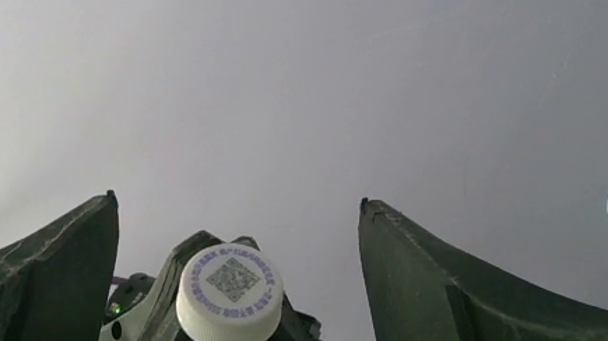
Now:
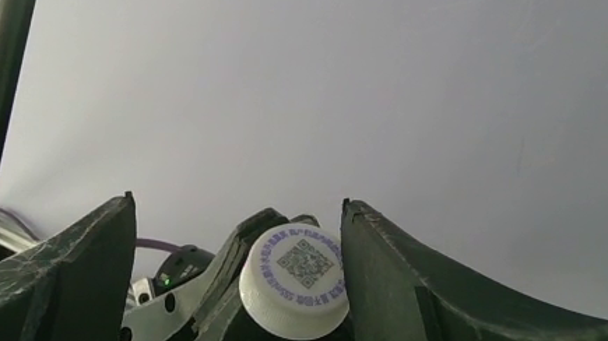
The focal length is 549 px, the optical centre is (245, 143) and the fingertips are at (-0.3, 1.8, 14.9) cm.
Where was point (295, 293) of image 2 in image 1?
[222, 307]
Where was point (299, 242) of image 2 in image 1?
[228, 260]
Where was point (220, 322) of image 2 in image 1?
out of view
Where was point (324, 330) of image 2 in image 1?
out of view
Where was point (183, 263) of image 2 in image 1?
[133, 291]
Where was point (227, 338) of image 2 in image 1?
out of view
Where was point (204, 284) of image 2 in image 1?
[147, 308]
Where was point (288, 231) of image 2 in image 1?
[219, 251]
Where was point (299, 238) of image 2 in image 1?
[229, 256]
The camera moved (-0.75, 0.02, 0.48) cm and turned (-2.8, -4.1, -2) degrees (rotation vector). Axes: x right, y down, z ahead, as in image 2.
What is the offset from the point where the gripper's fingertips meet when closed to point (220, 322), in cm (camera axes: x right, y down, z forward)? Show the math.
Same point in image 1: out of view, so can't triangulate
Estimated depth ≈ 18.5 cm
Right of the camera = (x - centre x) × depth / focal length = (220 - 245) × 18.5 / 549 = -0.8 cm
Down from the camera = (y - centre y) × depth / focal length = (322 - 143) × 18.5 / 549 = 6.0 cm
From the fingertips = (right, down, depth) - fingertips = (-0.8, 6.0, 18.5) - (-0.3, 1.8, 14.9) = (-0.5, 4.2, 3.6) cm
Between the fingers? no
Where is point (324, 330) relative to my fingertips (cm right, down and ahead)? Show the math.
Same point in image 1: out of view, so can't triangulate
Estimated depth ≈ 13.6 cm
Right of the camera = (x - centre x) × depth / focal length = (324 - 245) × 13.6 / 549 = 2.0 cm
Down from the camera = (y - centre y) × depth / focal length = (330 - 143) × 13.6 / 549 = 4.6 cm
From the fingertips = (right, down, depth) - fingertips = (2.0, 4.6, 13.6) - (-0.3, 1.8, 14.9) = (2.3, 2.8, -1.3) cm
Between the fingers? maybe
